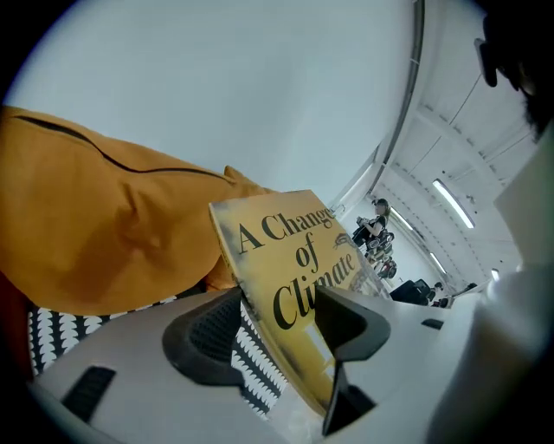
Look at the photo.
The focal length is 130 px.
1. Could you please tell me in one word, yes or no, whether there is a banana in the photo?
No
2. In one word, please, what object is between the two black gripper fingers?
Book
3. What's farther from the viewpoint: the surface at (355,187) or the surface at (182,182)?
the surface at (355,187)
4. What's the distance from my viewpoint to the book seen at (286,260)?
~10.2 cm
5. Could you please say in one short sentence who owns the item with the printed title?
I can't tell from the photo who owns it.
